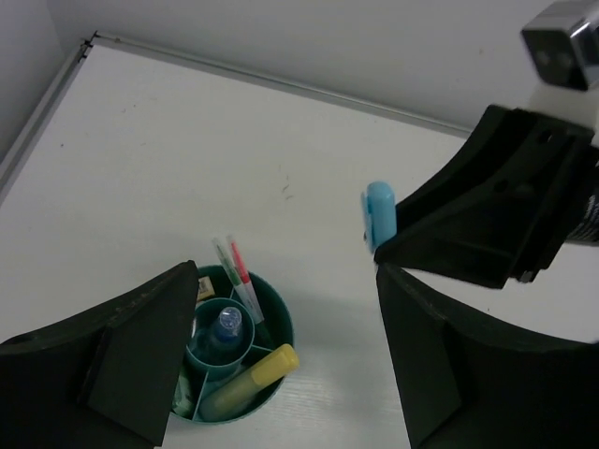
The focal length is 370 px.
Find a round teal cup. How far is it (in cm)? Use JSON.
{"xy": [207, 378], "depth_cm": 33.8}
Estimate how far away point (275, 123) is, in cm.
63.4
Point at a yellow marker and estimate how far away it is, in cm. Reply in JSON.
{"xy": [217, 407], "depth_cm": 34.9}
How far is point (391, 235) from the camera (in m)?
0.225
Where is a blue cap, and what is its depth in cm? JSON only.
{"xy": [227, 326], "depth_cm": 29.7}
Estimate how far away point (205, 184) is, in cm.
53.7
